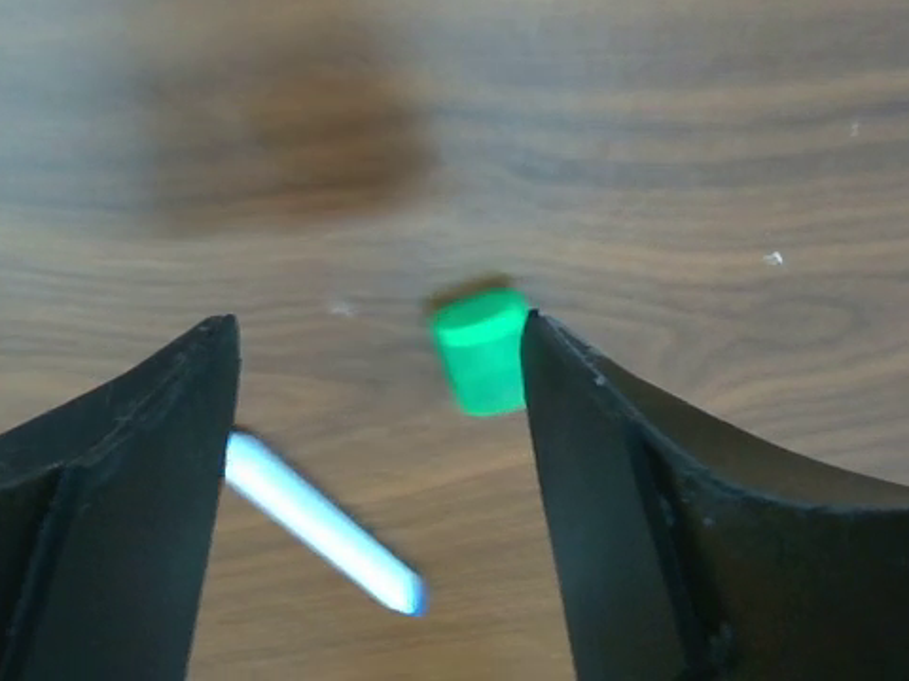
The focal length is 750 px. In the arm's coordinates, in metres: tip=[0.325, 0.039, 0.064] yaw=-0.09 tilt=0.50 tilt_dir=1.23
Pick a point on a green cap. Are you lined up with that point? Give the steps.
Green cap: pixel (478, 349)
Where the gripper would land: (353, 232)
Gap right in the picture ≈ 0.032 m
Gap up in the picture ≈ -0.031 m
Picture right, in the arm's axes = (cos(yaw), sin(yaw)) = (cos(-0.09), sin(-0.09)) = (0.996, -0.090)
Picture up, in the arm's axes = (-sin(yaw), cos(yaw)) = (0.090, 0.996)
Move = gap right × picture right + gap up × picture up = 0.032 × (0.996, -0.090) + (-0.031) × (0.090, 0.996) = (0.029, -0.034) m
Goal = tip + move = (0.325, 0.039) + (0.029, -0.034) = (0.354, 0.005) m
Distance to move = √(0.029² + (-0.034)²) = 0.045 m
Lined up (within 0.02 m)? 0.045 ≥ 0.02, so no
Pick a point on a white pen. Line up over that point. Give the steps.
White pen: pixel (324, 523)
Where the gripper would land: (353, 232)
Gap right in the picture ≈ -0.011 m
Gap up in the picture ≈ -0.097 m
Picture right, in the arm's axes = (cos(yaw), sin(yaw)) = (cos(-0.09), sin(-0.09)) = (0.996, -0.090)
Picture up, in the arm's axes = (-sin(yaw), cos(yaw)) = (0.090, 0.996)
Move = gap right × picture right + gap up × picture up = -0.011 × (0.996, -0.090) + (-0.097) × (0.090, 0.996) = (-0.020, -0.096) m
Goal = tip + move = (0.325, 0.039) + (-0.020, -0.096) = (0.305, -0.057) m
Distance to move = √((-0.020)² + (-0.096)²) = 0.098 m
Already lined up (within 0.02 m)? 0.098 ≥ 0.02, so no
